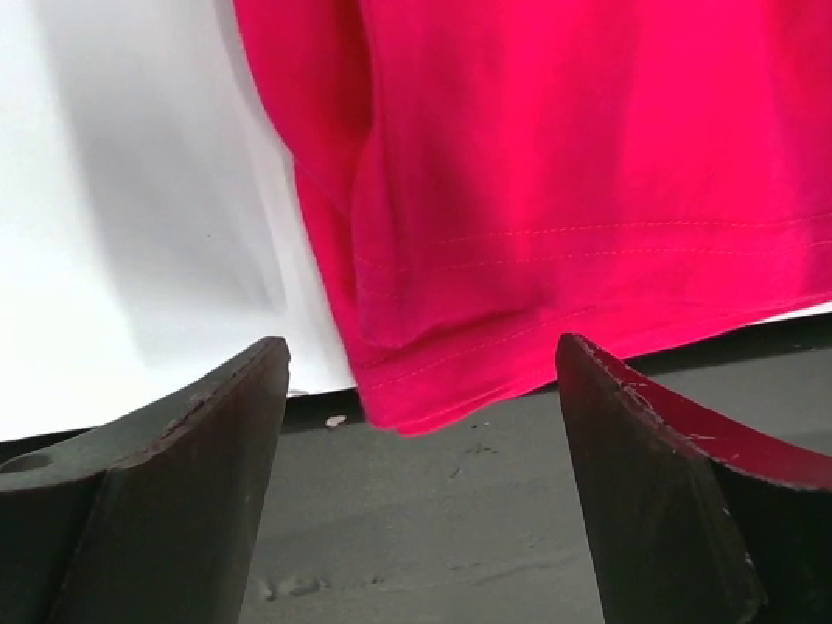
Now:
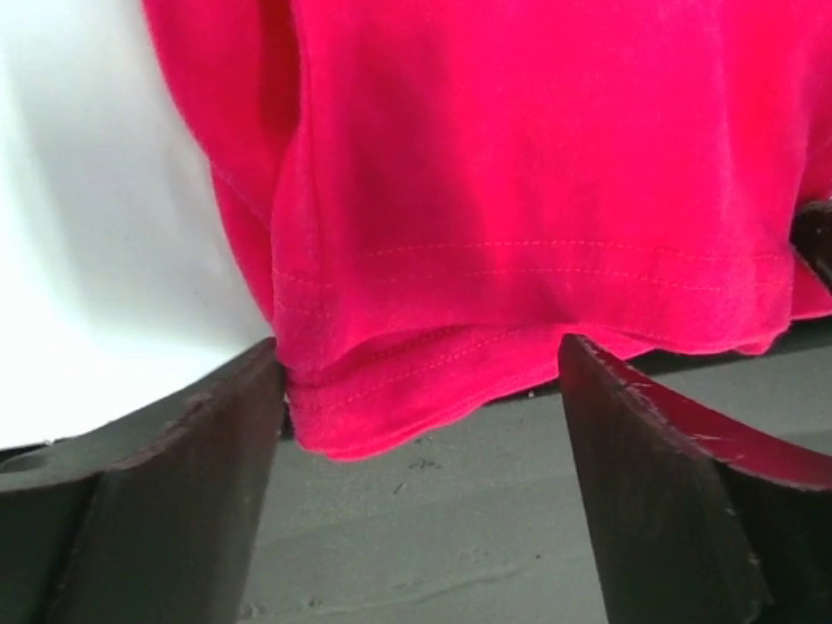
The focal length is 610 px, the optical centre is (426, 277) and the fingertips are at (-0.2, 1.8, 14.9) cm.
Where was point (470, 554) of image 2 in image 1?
[525, 539]
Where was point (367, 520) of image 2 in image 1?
[427, 502]
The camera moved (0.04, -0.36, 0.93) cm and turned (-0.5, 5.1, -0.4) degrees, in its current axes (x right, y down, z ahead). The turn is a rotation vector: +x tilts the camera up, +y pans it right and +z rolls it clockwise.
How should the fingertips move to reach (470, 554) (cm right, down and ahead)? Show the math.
Same point in image 1: (525, 539)
Lens distortion: small
Corrected for the turn = (525, 539) rotated by (0.5, -5.1, 0.4) degrees = (468, 531)
Disparity in y = 531 - 554 = -23 px
Pixels from centre = 531 - 277 = 254 px
Depth = (focal length * move down - pixels from centre * move ahead) / disparity = (610 * (-0.36) - 254 * 0.93) / (-23) = (-219.6 - 236.22) / (-23) = -455.82 / (-23) = 19.8 cm
Right of the camera = (x - centre x) * depth / focal length = (470 - 426) * 19.8 / 610 = 1.4 cm
Down from the camera = (y - centre y) * depth / focal length = (554 - 277) * 19.8 / 610 = 9.0 cm
Offset = (right, down, depth) - fingertips = (1.4, 9.0, 19.8) - (-0.2, 1.8, 14.9) = (1.6, 7.2, 4.9) cm
Would the fingertips close on that exact spot? no
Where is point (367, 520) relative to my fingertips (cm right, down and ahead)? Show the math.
Same point in image 1: (427, 502)
Lens distortion: small
Corrected for the turn = (427, 502) rotated by (0.5, -5.1, 0.4) degrees = (371, 497)
Disparity in y = 497 - 520 = -23 px
Pixels from centre = 497 - 277 = 220 px
Depth = (focal length * move down - pixels from centre * move ahead) / disparity = (610 * (-0.36) - 220 * 0.93) / (-23) = (-219.6 - 204.6) / (-23) = -424.2 / (-23) = 18.4 cm
Right of the camera = (x - centre x) * depth / focal length = (367 - 426) * 18.4 / 610 = -1.8 cm
Down from the camera = (y - centre y) * depth / focal length = (520 - 277) * 18.4 / 610 = 7.3 cm
Offset = (right, down, depth) - fingertips = (-1.8, 7.3, 18.4) - (-0.2, 1.8, 14.9) = (-1.6, 5.5, 3.5) cm
Would the fingertips close on that exact spot? no
